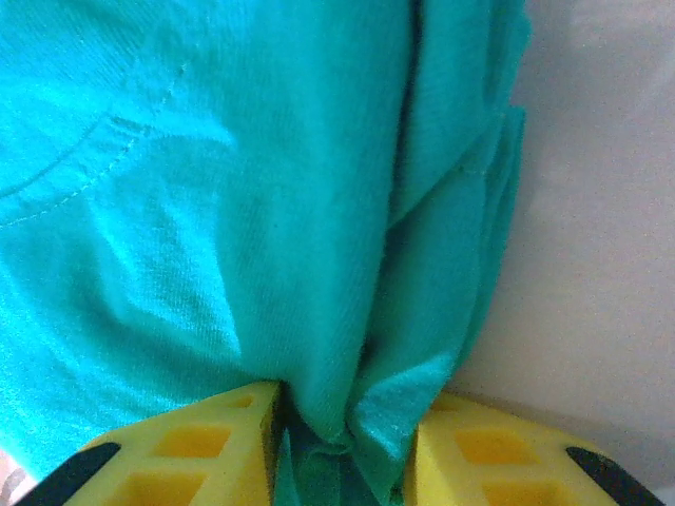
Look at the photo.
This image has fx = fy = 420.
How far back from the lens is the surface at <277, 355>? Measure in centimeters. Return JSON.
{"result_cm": 8.8}
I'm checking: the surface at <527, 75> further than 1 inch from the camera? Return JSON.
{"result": true}
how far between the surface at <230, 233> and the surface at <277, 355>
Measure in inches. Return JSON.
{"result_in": 1.1}
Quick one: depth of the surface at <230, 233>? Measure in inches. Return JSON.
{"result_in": 3.5}
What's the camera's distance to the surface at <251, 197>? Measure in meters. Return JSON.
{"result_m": 0.085}
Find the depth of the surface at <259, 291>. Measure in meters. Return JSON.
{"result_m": 0.088}
